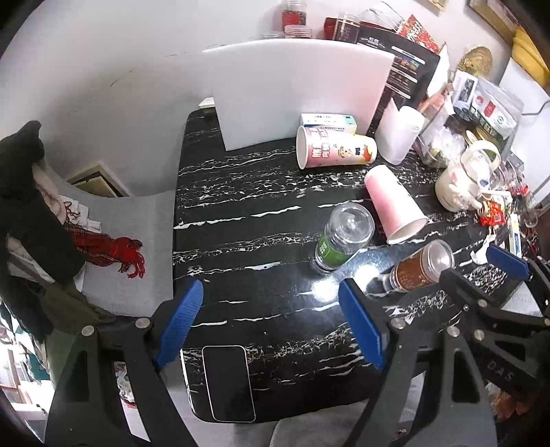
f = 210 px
distance from camera to the spot at (x=308, y=314) ... 31.2 centimeters
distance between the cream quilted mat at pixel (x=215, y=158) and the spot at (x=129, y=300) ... Not in frame
white board (x, y) ... (x=296, y=92)
the printed pink cup at pixel (x=335, y=147) camera range ... 37.6 centimeters
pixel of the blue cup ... Not in view
